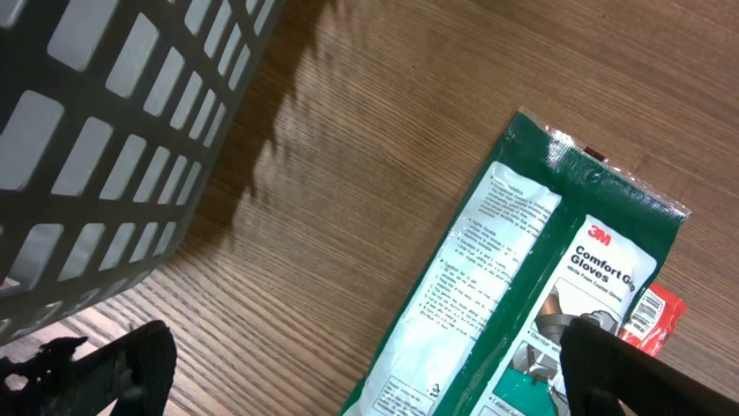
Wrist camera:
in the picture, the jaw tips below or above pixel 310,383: above
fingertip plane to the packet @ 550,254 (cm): 14
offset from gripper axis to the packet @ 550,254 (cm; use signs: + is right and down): 12, 6
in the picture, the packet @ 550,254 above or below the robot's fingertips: above
